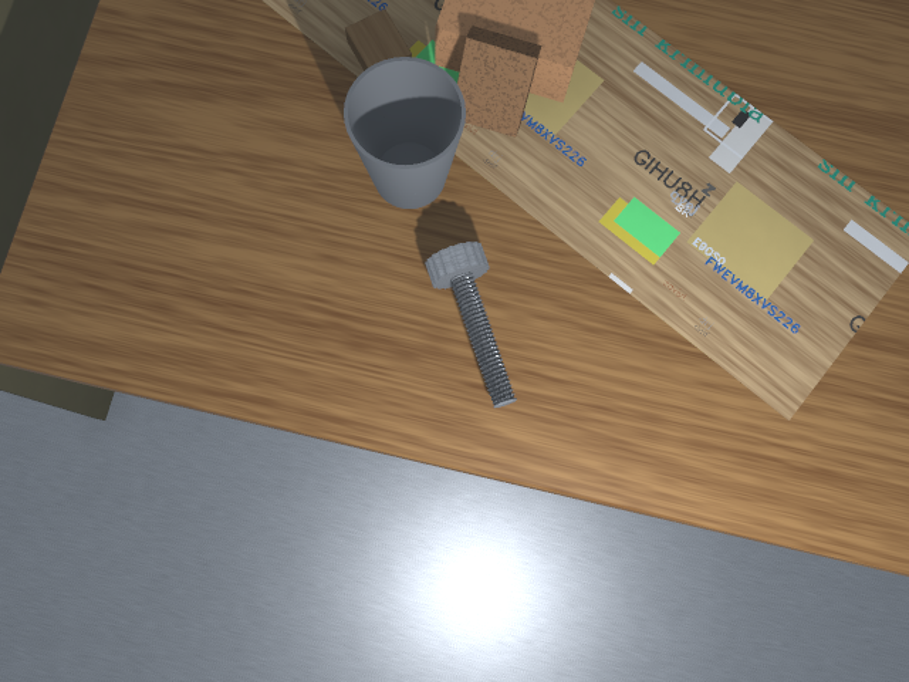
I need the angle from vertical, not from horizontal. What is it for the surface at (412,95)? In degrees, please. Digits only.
7
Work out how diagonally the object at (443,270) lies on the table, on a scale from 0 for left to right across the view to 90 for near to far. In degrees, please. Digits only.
72
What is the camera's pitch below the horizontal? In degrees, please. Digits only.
78
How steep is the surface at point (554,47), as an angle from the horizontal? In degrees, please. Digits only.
0
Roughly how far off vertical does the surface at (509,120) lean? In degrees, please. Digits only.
29
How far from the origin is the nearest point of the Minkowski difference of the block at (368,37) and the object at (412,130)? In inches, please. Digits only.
2.1
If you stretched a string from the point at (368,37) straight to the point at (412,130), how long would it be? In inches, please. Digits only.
3.7
